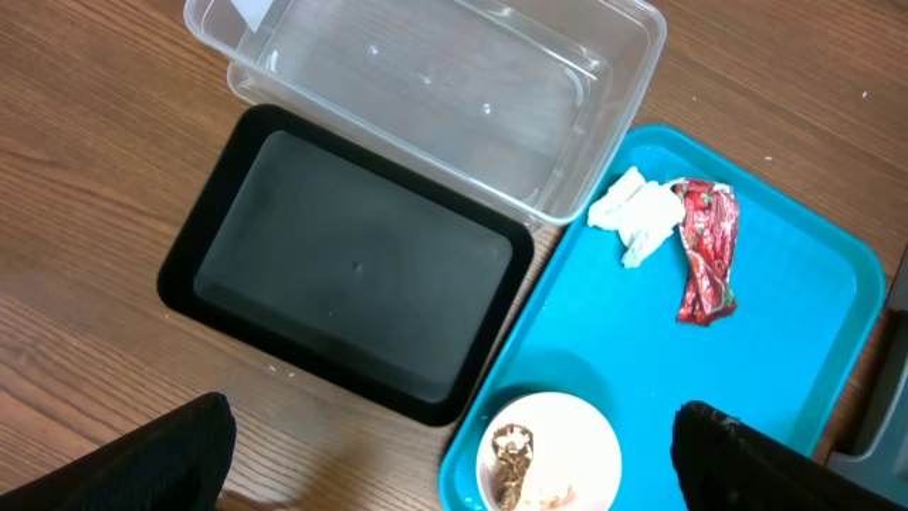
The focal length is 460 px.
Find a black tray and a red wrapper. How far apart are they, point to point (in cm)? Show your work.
Black tray: pixel (342, 263), depth ≈ 41.3 cm
Red wrapper: pixel (707, 198), depth ≈ 42.1 cm
Offset in the image plane ≈ 33.7 cm
Depth offset = 42.1 - 41.3 = 0.8 cm
Distance = √(offset in the image plane² + depth offset²) = √(33.7² + 0.8²) = 33.7 cm
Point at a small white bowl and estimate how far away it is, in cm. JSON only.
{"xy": [575, 440], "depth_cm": 40.0}
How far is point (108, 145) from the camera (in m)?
0.403
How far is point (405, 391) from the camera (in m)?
0.412
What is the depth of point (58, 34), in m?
0.405
